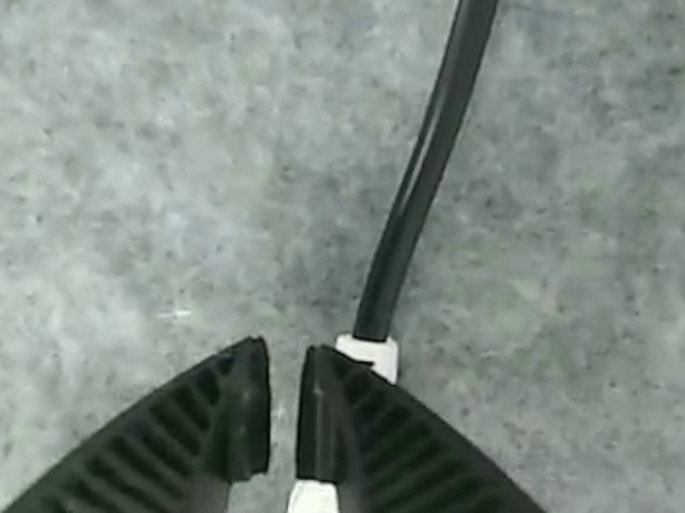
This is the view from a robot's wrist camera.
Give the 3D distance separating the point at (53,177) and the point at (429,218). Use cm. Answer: approx 5.7 cm
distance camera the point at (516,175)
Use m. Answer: I'd say 0.136 m.
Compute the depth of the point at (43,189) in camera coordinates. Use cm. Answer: Around 13.1 cm.
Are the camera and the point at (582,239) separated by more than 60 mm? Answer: yep
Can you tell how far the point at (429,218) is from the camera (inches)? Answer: About 5.4 in.
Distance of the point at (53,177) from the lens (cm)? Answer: Somewhere near 13.1 cm.
